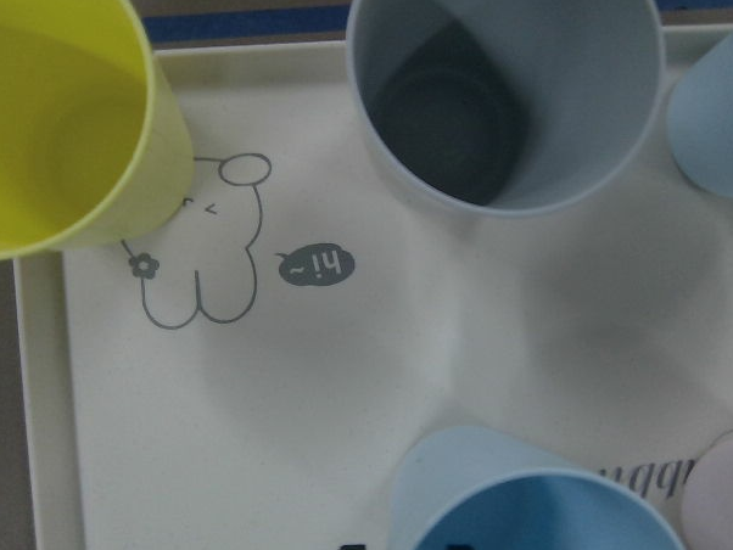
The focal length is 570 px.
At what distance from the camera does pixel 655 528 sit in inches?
5.57

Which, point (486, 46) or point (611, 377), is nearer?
point (486, 46)

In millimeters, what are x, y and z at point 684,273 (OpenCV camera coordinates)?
(126, -1, 223)

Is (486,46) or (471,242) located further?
(471,242)

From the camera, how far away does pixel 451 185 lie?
0.214 metres

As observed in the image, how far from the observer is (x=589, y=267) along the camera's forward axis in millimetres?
221

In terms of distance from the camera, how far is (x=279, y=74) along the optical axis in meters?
0.211

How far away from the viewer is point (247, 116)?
0.212 m

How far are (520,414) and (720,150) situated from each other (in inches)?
4.58

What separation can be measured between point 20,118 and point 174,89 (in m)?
0.052

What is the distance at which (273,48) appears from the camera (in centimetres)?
20.2

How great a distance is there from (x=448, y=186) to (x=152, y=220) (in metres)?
0.106

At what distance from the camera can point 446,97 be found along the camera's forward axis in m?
0.213

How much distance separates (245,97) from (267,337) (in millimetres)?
90

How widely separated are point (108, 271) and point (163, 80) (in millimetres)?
93

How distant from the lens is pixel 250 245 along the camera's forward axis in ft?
0.696

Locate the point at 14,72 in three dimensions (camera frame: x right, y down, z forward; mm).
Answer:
(-108, -62, 172)

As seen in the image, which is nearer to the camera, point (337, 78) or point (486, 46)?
point (486, 46)

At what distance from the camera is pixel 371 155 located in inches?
8.46

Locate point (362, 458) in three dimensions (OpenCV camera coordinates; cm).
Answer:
(-0.2, 6.9, 21.5)

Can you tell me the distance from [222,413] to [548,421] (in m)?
0.125
